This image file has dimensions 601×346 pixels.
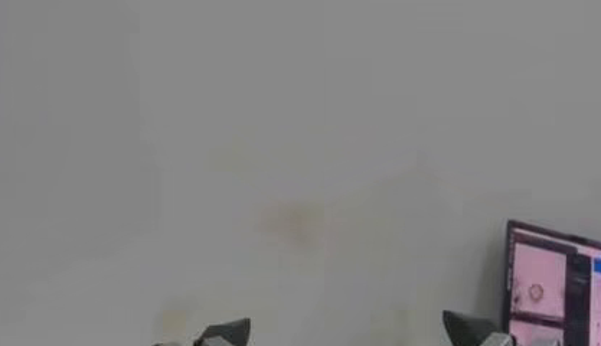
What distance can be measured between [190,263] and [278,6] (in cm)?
41.7

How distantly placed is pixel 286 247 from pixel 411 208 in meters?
0.221

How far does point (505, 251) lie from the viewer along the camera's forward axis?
82.6 centimetres

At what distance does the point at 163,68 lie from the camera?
732 mm

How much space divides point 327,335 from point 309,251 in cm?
14.2

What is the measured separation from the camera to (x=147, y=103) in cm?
72.7

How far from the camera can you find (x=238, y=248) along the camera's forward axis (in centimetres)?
74.1

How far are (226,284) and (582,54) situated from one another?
2.483ft

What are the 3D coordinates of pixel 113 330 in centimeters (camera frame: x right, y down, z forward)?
(-27.5, 23.3, 70.3)

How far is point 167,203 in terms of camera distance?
2.378 feet

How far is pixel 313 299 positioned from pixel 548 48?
2.005 ft

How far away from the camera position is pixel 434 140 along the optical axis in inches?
31.73

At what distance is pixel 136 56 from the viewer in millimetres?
727

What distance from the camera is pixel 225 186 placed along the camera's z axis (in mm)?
741

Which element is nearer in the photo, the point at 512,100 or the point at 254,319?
the point at 254,319

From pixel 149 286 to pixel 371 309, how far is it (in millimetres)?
353

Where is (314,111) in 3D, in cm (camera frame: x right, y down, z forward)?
(2.4, -9.6, 77.0)

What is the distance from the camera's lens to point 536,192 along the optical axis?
33.13 inches

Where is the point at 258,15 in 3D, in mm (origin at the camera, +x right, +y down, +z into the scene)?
(-63, -240, 759)

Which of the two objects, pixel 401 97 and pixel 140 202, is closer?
pixel 140 202
